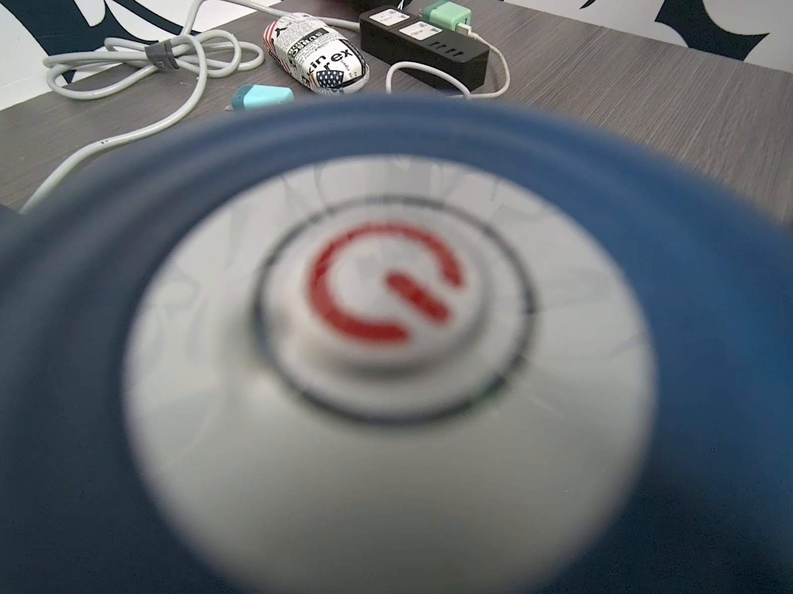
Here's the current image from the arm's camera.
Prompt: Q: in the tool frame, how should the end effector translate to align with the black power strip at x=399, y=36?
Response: right by 21 mm / up by 152 mm

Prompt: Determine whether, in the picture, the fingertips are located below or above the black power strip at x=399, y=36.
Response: below

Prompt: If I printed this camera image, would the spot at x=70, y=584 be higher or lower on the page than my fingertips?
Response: lower

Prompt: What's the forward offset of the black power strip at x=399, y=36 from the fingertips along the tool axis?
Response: 372 mm

